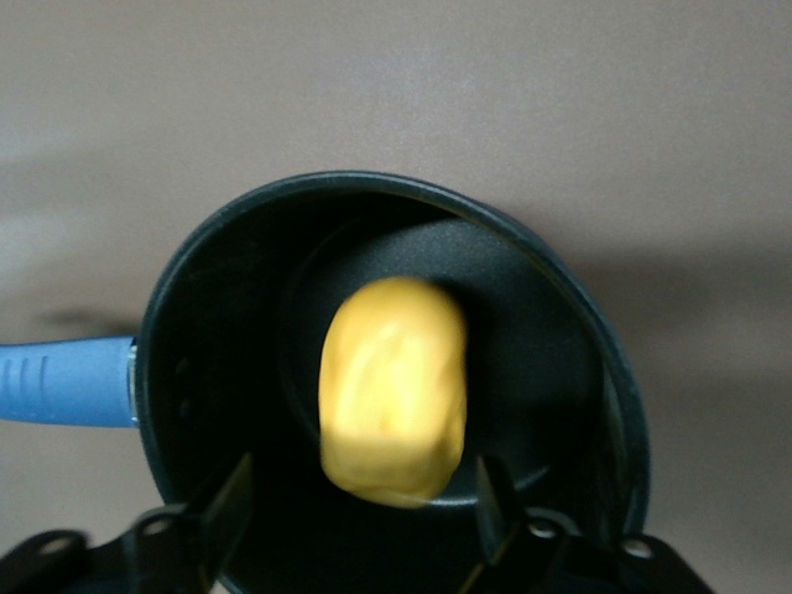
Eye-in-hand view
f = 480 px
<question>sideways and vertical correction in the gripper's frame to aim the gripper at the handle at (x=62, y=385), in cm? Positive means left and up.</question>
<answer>[+11.7, +2.5]</answer>
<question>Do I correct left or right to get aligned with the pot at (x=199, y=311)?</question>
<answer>left</answer>
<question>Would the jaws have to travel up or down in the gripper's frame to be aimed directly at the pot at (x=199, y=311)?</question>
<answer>up</answer>
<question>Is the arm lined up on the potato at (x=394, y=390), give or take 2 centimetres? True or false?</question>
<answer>false</answer>
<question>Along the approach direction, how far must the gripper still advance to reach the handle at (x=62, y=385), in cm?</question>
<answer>2.0</answer>
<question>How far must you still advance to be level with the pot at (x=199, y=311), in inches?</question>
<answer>0.9</answer>
